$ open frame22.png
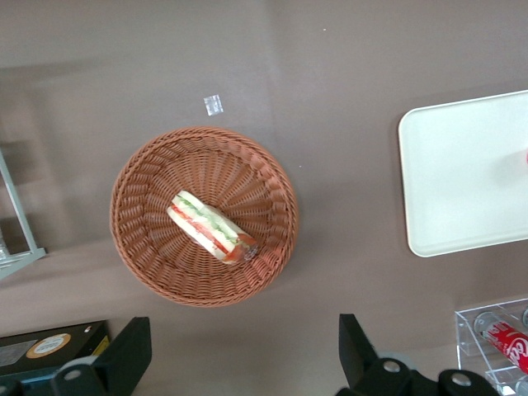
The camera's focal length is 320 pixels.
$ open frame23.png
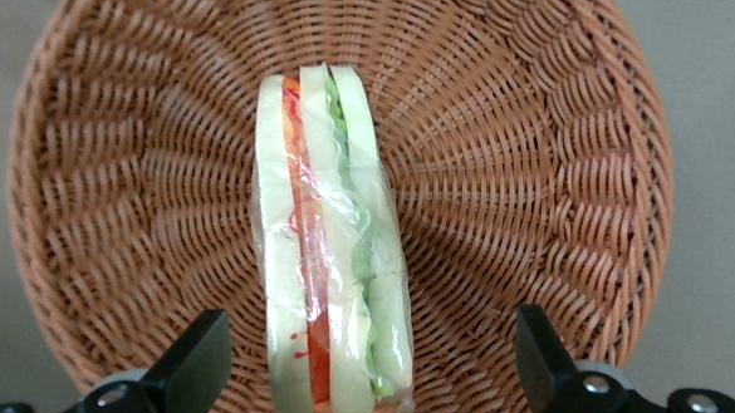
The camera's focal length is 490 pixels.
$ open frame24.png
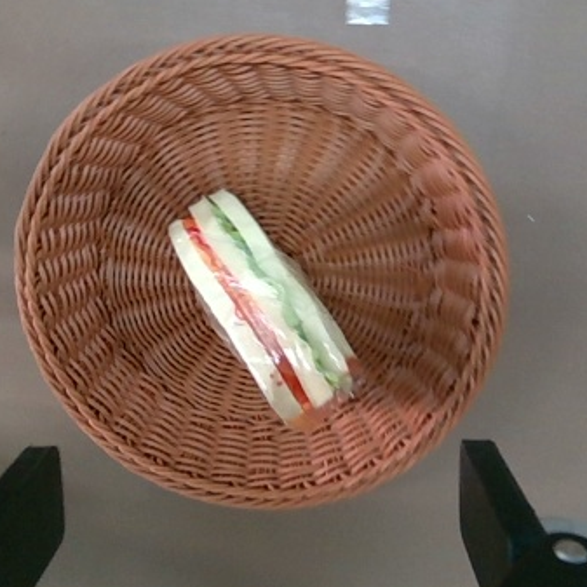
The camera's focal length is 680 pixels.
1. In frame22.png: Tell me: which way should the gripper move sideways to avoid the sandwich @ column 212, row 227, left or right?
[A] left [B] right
[B] right
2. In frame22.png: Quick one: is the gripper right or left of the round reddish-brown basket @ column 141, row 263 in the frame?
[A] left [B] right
[B] right
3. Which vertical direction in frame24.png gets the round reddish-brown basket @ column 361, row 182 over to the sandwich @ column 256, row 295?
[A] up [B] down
[B] down
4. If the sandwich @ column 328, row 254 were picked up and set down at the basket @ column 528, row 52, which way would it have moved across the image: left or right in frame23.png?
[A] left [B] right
[B] right
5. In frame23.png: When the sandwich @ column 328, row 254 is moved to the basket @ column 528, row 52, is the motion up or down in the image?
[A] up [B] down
[A] up
